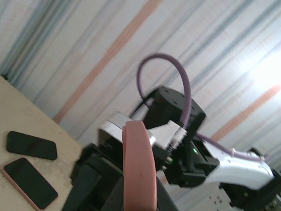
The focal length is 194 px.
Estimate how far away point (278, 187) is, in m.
0.389
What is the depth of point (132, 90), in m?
0.750
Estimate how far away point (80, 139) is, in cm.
83.8
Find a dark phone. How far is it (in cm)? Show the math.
Position in the image: (32, 145)
Endpoints: (6, 140), (56, 150)
Span in pixels = √((56 - 6)² + (150 - 140)²) = 51 px
True span ≈ 14.8 cm
Distance from the camera = focal length · true span / span in pixels = 194 · 14.8 / 51 = 56.3 cm
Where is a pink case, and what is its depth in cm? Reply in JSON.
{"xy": [30, 183], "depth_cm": 49.0}
